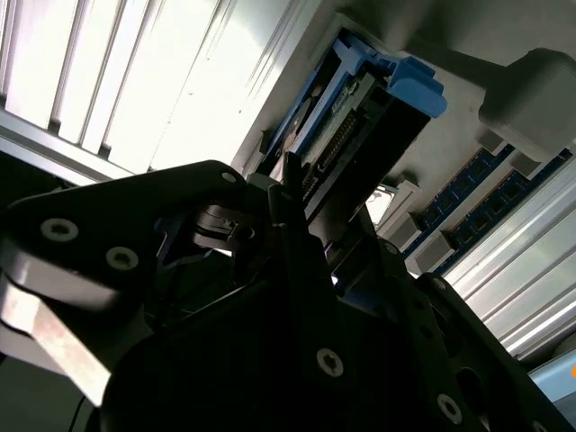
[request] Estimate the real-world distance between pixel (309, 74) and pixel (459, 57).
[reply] 10.5 cm
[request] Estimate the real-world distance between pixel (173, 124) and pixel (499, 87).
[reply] 22.2 cm
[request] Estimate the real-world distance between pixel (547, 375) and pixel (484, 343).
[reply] 36.9 cm
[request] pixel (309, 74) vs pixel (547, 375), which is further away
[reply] Pixel (547, 375)
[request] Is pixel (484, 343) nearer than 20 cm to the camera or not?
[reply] Yep
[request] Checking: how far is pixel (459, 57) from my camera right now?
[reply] 16.5 cm
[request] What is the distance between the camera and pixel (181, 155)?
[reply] 28.7 cm
